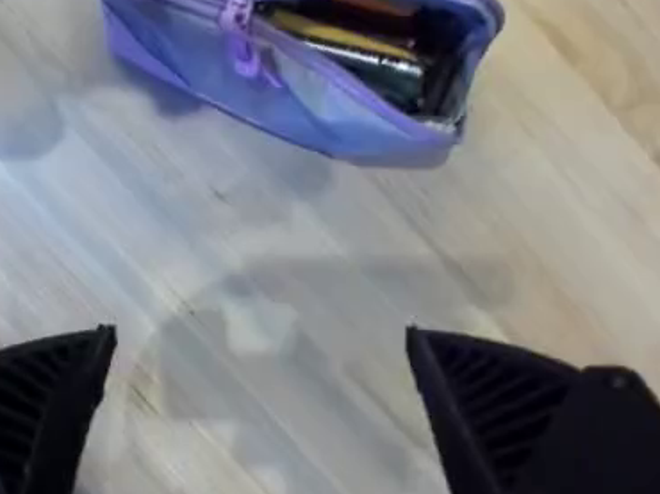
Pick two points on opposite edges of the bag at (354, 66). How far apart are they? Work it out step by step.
Physical size ≈ 19.2 cm
Edge pixels: (138, 66), (475, 66)
Apparent size = 475 − 138 = 337 px
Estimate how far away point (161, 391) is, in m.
0.422
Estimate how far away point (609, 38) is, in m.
0.395
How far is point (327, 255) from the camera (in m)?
0.411
